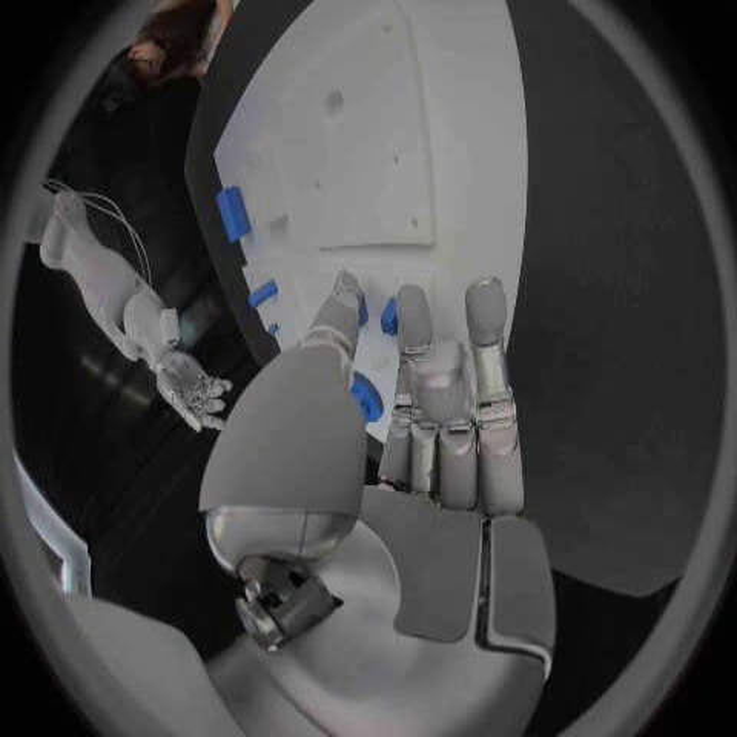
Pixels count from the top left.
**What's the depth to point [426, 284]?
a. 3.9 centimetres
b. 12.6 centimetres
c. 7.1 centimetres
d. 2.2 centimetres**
b

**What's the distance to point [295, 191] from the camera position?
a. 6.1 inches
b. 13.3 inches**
a

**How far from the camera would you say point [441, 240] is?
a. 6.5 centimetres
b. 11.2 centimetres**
b

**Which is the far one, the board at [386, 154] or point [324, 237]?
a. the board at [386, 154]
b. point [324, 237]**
b

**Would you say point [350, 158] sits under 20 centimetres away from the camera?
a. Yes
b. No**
a

